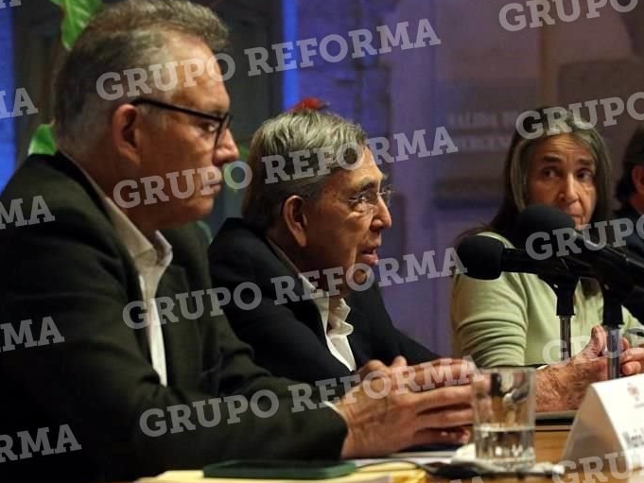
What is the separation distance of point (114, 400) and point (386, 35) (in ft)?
24.9

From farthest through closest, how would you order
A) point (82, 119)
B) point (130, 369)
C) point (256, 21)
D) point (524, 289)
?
1. point (256, 21)
2. point (524, 289)
3. point (82, 119)
4. point (130, 369)

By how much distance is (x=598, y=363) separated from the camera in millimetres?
4825

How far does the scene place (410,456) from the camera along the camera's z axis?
3742mm

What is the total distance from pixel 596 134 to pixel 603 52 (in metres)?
4.26

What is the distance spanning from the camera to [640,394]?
3465mm

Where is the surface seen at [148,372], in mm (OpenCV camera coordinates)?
(-218, 166, 3660)

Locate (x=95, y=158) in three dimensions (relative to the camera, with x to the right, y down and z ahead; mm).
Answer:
(-330, -121, 4221)

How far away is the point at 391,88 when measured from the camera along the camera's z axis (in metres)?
11.1

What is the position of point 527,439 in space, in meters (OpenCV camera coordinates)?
(0.23, 0.22, 3.27)

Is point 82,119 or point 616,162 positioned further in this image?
point 616,162

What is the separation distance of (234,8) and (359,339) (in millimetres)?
4938

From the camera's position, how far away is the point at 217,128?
4382 millimetres

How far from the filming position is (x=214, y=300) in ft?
15.3

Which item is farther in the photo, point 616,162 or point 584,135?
point 616,162

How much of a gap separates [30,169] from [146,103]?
0.90ft

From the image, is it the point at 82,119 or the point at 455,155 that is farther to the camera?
the point at 455,155

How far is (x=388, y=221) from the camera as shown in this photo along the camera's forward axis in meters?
6.06

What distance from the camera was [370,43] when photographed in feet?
36.3

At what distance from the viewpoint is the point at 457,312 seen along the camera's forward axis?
699 cm

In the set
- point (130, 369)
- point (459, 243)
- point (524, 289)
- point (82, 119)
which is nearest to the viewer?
point (130, 369)

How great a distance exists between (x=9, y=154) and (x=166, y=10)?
5.94 metres

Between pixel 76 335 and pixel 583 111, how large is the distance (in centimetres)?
803
